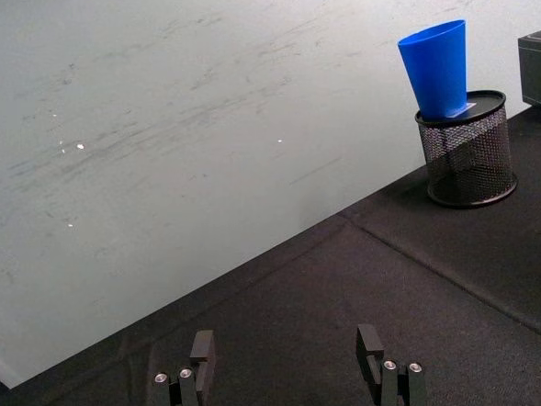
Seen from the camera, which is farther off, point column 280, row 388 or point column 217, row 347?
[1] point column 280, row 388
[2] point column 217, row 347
2
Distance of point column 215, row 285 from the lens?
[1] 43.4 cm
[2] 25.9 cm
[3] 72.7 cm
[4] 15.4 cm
1
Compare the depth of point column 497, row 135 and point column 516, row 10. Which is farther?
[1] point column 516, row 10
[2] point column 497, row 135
1
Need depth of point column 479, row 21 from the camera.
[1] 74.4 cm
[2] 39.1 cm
1
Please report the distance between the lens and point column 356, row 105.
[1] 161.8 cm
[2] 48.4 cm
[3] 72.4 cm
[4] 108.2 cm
3
